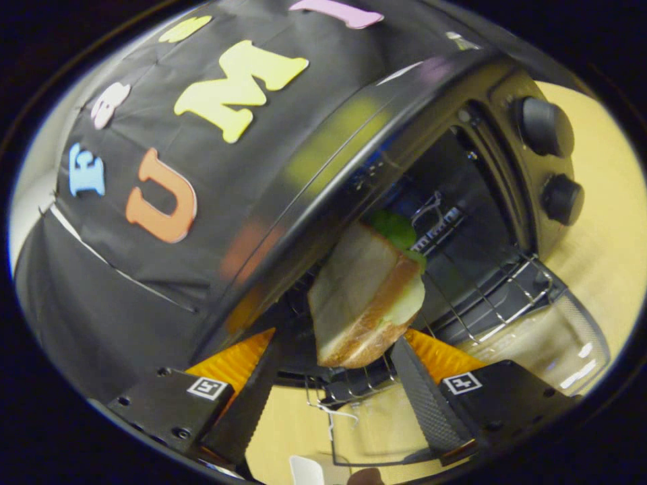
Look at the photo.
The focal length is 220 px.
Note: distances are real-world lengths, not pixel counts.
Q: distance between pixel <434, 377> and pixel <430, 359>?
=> Approximately 1.7 centimetres
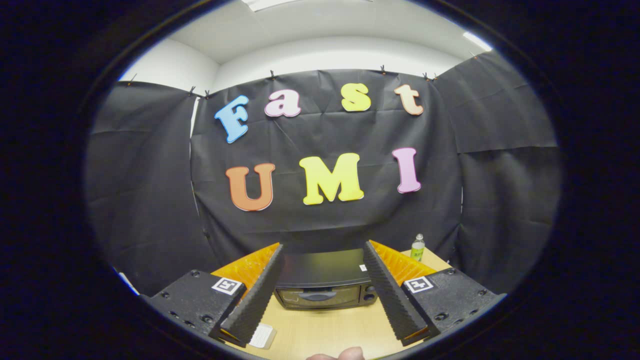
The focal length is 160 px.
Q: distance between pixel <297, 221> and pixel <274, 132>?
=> Approximately 62.2 centimetres
